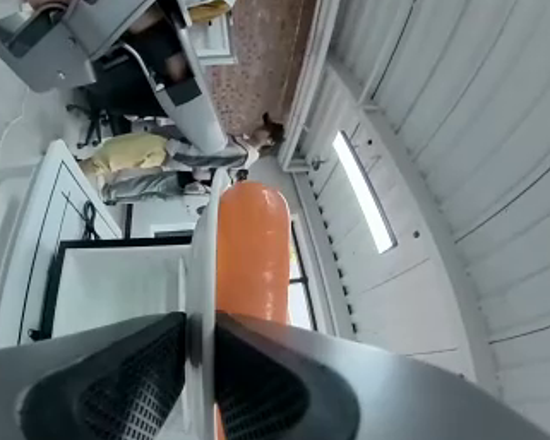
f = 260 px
the surface at (372, 172) distance from the surface at (122, 74) ... 2.80m
the surface at (112, 120) distance from viewpoint ... 2.06m
the surface at (331, 50) depth from viewpoint ... 2.91m
measured depth of the surface at (12, 310) ... 0.31m
the surface at (31, 185) distance from viewpoint ... 0.42m
more distant: the surface at (122, 74) or the surface at (328, 31) ... the surface at (328, 31)
distance from camera to the surface at (372, 172) ... 2.68m
the surface at (31, 185)–the surface at (12, 310) distance ... 0.29m
